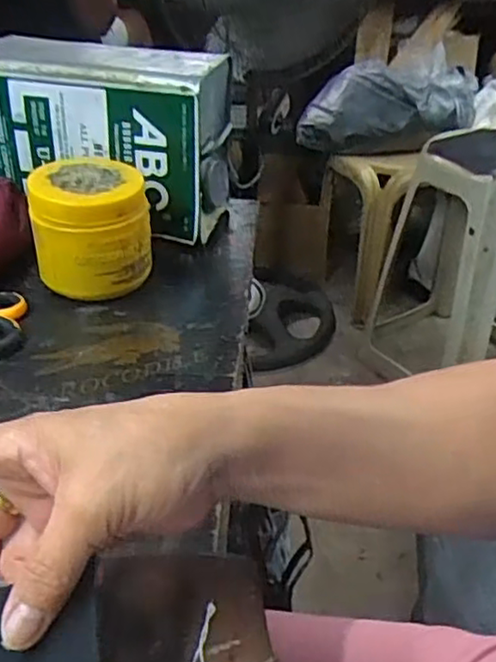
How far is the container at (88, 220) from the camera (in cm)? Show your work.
Opposite edges: (88, 157), (88, 301)
Real size ≈ 12.0 cm
Apparent size = 301 - 157 = 144 px
Focal length ≈ 670 px
Distance = focal length * real size / apparent size = 670 * 12.0 / 144 = 55.8 cm
